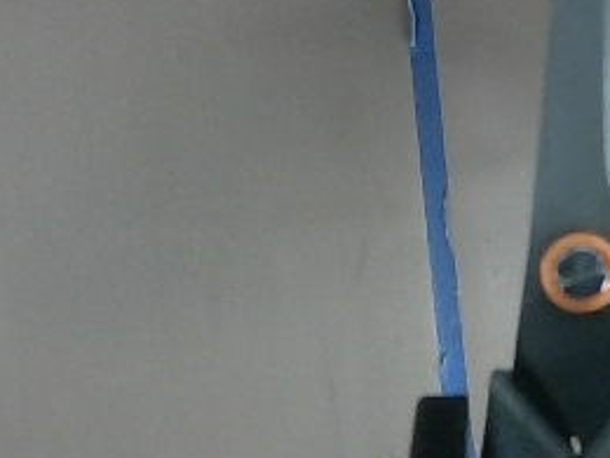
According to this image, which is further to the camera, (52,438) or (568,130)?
(52,438)

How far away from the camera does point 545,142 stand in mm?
143

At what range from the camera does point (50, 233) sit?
442 mm

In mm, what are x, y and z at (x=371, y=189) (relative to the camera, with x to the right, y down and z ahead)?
(26, -15, 420)

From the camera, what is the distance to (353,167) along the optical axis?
1.374 feet

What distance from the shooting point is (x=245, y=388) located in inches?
17.50

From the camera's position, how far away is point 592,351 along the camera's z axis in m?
0.142

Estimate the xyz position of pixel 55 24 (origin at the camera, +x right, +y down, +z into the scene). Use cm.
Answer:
(-9.2, -7.7, 42.4)

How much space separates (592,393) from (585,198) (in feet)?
0.086

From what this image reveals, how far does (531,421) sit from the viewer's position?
14.3 cm

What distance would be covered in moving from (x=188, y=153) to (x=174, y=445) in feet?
0.385

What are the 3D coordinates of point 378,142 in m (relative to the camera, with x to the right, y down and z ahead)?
(0.028, -0.033, 0.415)

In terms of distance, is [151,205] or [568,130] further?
[151,205]

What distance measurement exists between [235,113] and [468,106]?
0.290 ft

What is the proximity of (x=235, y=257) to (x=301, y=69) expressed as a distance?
0.078 m

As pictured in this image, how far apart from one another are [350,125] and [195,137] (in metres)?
0.059

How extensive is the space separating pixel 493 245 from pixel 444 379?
58 mm

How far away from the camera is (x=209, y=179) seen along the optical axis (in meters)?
0.428

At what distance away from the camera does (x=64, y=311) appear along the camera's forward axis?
449mm

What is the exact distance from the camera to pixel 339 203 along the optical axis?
1.387ft
